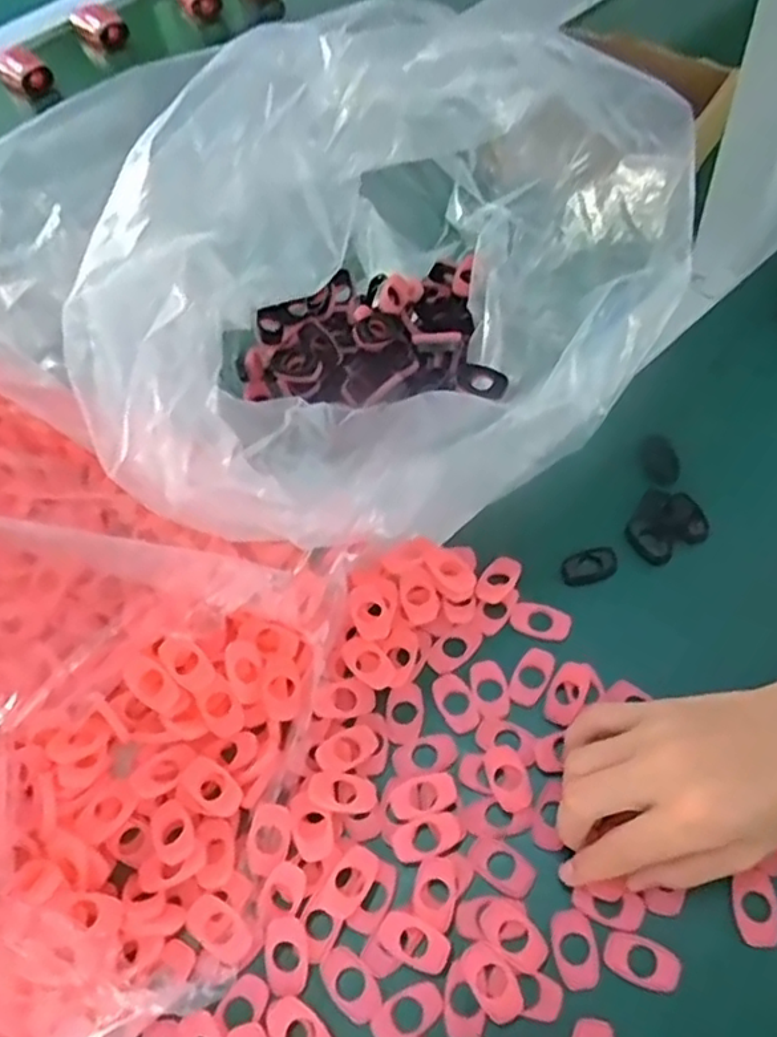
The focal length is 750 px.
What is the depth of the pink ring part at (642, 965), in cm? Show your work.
Edges: (603, 947), (680, 977)
Actual span ≈ 3.6 cm
Span in pixels = sqrt((680 - 603)^2 + (977 - 947)^2) = 83 px
Distance from the camera = focal length * actual span / span in pixels = 750 * 3.6 / 83 = 32.5 cm
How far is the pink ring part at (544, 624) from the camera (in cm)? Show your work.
Edges: (509, 616), (571, 628)
Actual span ≈ 3.4 cm
Span in pixels = sqrt((571 - 509)^2 + (628 - 616)^2) = 63 px
Distance from the camera = focal length * actual span / span in pixels = 750 * 3.4 / 63 = 40.5 cm
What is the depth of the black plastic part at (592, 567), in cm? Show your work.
Edges: (560, 574), (618, 562)
Actual span ≈ 3.4 cm
Span in pixels = sqrt((618 - 560)^2 + (574 - 562)^2) = 59 px
Distance from the camera = focal length * actual span / span in pixels = 750 * 3.4 / 59 = 43.2 cm
